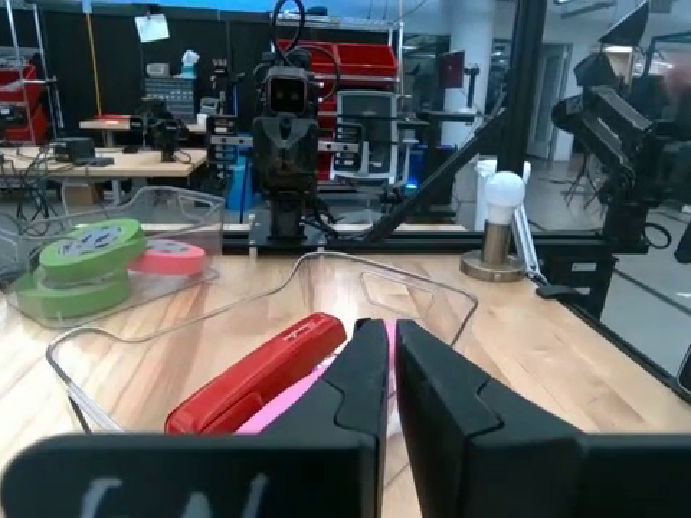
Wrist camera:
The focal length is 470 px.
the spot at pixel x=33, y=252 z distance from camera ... 20.0 inches
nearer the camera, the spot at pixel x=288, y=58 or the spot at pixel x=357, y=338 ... The spot at pixel x=357, y=338
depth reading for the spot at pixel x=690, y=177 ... 27.5 inches
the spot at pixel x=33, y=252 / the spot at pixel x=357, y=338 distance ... 21.2 inches
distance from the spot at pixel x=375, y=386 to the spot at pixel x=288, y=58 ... 22.5 inches
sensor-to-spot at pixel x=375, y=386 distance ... 2.9 inches
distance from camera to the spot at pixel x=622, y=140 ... 31.3 inches
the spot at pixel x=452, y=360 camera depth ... 3.2 inches
